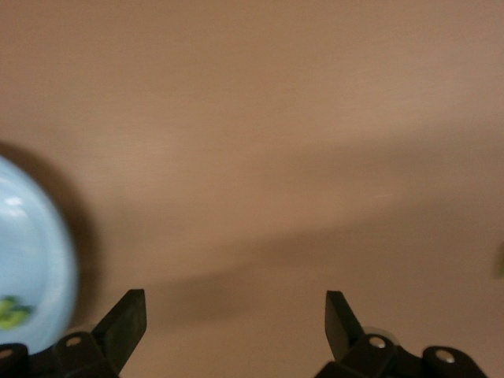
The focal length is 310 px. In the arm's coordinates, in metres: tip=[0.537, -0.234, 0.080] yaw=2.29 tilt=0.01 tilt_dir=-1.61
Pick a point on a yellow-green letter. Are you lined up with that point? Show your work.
Yellow-green letter: at (12, 313)
Where the gripper would land: (242, 259)
Offset right in the image ≈ -0.191 m
Offset up in the image ≈ -0.040 m
Image right, in the arm's axes = (cos(yaw), sin(yaw)) = (cos(2.29), sin(2.29)) = (-0.659, 0.752)
Image up, in the arm's axes = (-sin(yaw), cos(yaw)) = (-0.752, -0.659)
Move = offset right × image right + offset up × image up = -0.191 × (-0.659, 0.752) + (-0.040) × (-0.752, -0.659) = (0.156, -0.117) m
Target = tip + move = (0.537, -0.234) + (0.156, -0.117) = (0.693, -0.351) m
Distance to move = √(0.156² + (-0.117)²) = 0.195 m
Lined up (within 0.02 m)? 0.195 ≥ 0.02, so no
